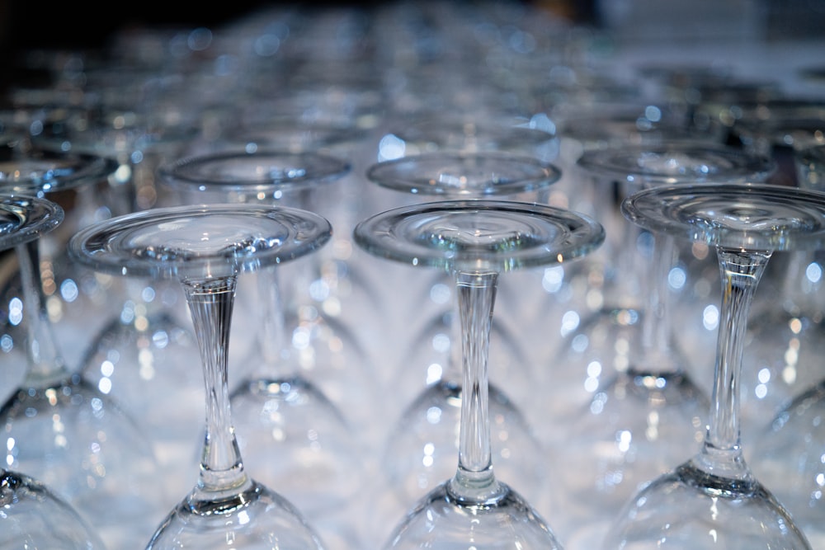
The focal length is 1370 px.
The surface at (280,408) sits 467 mm from the camera.
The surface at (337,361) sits 524 mm from the camera.
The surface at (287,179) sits 443 mm from the camera.
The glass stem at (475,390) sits 387 mm from the camera.
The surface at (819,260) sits 538 mm from the camera.
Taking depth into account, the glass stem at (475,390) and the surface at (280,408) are 102 mm apart.
